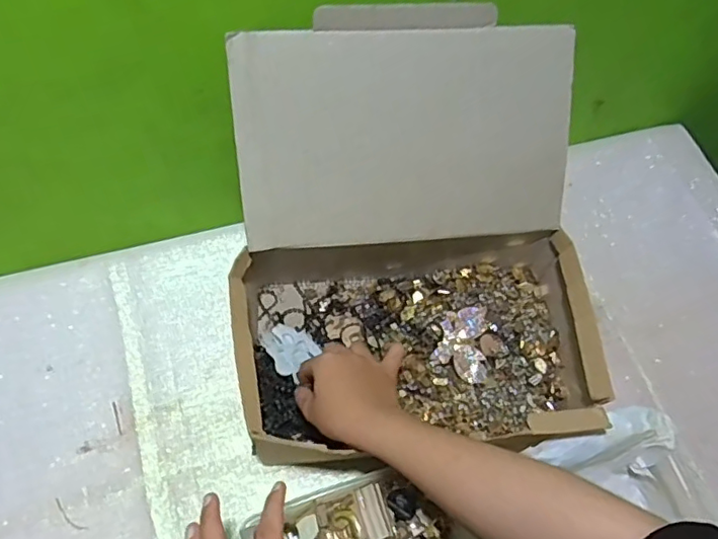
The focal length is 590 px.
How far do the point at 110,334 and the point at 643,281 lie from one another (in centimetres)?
61.0

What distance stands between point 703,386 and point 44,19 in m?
0.708

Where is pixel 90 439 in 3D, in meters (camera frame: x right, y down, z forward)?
(-0.264, 0.168, 0.580)

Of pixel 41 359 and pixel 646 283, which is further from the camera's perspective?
pixel 646 283

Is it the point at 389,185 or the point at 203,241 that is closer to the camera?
the point at 389,185

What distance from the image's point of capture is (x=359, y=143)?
22.24 inches

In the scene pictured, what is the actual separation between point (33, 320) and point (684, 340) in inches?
28.34

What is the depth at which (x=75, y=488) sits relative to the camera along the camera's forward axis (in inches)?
21.86

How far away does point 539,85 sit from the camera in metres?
0.548

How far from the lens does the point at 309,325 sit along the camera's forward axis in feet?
2.074

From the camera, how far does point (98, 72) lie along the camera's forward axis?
49.8cm

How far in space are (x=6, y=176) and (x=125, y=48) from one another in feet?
0.603

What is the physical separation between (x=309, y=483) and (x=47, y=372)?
298 millimetres

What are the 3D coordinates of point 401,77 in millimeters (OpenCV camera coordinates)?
(40, -175, 550)

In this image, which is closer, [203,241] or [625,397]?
[625,397]

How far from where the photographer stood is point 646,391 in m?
0.629

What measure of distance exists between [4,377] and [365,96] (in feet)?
1.513

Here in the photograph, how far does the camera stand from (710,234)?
2.346 ft

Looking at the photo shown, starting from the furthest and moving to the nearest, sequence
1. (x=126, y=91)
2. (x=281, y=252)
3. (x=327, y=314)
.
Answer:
(x=327, y=314), (x=281, y=252), (x=126, y=91)

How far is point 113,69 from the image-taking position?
501 mm

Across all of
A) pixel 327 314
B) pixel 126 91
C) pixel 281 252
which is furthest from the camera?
pixel 327 314

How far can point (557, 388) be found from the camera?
589 mm

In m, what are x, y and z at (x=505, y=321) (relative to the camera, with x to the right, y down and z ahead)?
(0.159, 0.057, 0.627)
